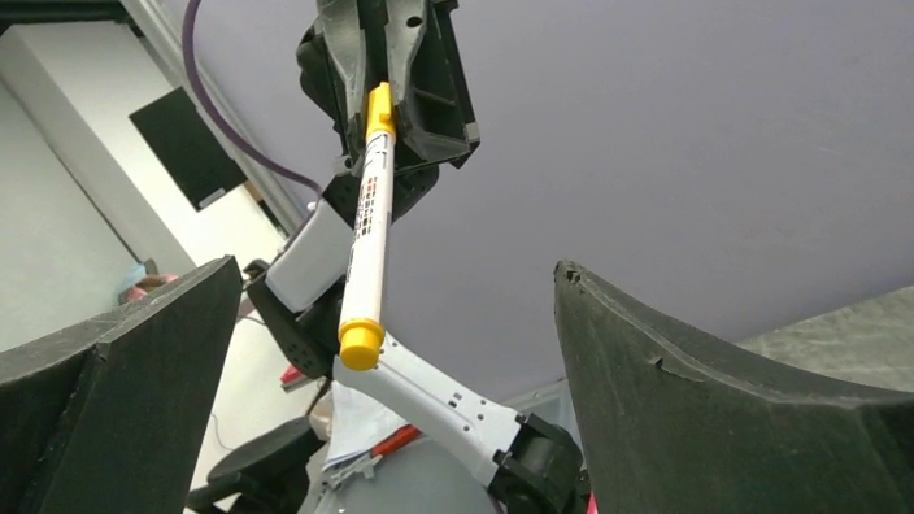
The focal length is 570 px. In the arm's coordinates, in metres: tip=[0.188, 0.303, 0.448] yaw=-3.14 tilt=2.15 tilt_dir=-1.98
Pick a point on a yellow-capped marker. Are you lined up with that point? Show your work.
Yellow-capped marker: at (361, 331)
Going straight down, the gripper lands at: (393, 270)
Gap right in the image ~ -0.009 m
Gap up in the image ~ -0.025 m
Image right, in the arm's axes = (cos(yaw), sin(yaw)) = (cos(-3.14), sin(-3.14)) = (-1.000, -0.002)
Image up, in the arm's axes = (-sin(yaw), cos(yaw)) = (0.002, -1.000)
Move = gap right * image right + gap up * image up = -0.009 * (-1.000, -0.002) + (-0.025) * (0.002, -1.000) = (0.009, 0.025) m
New position = tip + move = (0.188, 0.303) + (0.009, 0.025) = (0.197, 0.328) m
Length of the move = sqrt(0.009**2 + 0.025**2) = 0.027 m
Lined up (within 0.02 m)? 0.027 >= 0.02, so no
